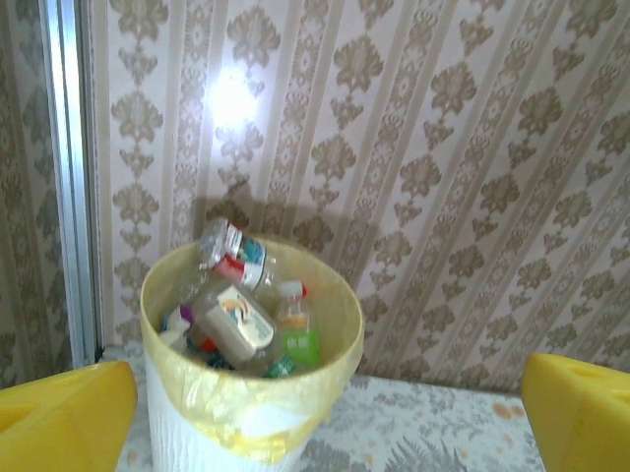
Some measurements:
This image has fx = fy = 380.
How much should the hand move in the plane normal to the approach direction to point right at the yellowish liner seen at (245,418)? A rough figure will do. Left 0.07 meters / down 0.24 meters
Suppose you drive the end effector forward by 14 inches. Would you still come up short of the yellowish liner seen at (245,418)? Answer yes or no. No
